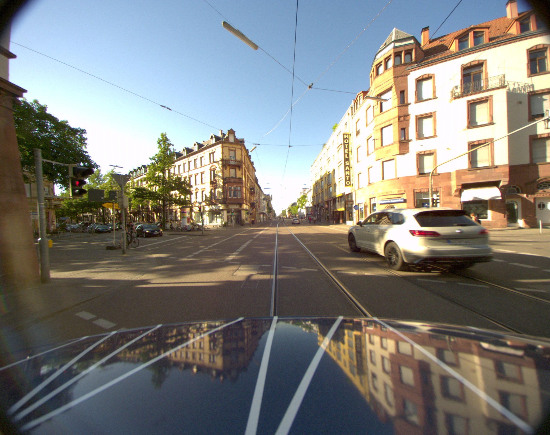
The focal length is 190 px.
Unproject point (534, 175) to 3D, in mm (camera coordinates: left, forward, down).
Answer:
(-20658, 15454, -3551)

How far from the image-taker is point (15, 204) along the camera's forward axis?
454 cm

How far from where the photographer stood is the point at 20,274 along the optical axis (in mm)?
4514

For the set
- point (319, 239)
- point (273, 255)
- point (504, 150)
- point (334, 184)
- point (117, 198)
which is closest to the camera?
point (273, 255)

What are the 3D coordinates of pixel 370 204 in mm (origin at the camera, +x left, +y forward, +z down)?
(-11461, 23441, -1871)

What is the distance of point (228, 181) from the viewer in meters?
36.2

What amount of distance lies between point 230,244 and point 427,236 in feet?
34.8

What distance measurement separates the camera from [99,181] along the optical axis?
5861cm

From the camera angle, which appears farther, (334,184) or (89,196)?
(89,196)

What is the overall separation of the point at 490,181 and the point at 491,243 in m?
19.2

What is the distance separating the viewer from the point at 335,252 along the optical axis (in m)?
8.98

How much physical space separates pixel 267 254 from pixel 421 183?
17.9 meters

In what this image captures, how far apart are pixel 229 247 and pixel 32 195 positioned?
7.70 meters

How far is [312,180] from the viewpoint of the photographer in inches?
2431

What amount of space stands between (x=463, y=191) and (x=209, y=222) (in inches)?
1492

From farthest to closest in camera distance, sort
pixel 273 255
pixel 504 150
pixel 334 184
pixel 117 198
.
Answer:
pixel 334 184 > pixel 504 150 > pixel 117 198 > pixel 273 255

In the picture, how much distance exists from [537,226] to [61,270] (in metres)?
30.4

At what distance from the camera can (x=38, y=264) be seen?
4909 millimetres

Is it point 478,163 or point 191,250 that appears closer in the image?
point 191,250

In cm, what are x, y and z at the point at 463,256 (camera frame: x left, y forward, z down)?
(-328, 338, 64)

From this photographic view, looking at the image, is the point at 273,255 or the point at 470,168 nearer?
the point at 273,255

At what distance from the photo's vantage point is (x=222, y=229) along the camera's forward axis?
108 ft

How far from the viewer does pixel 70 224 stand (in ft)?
83.1
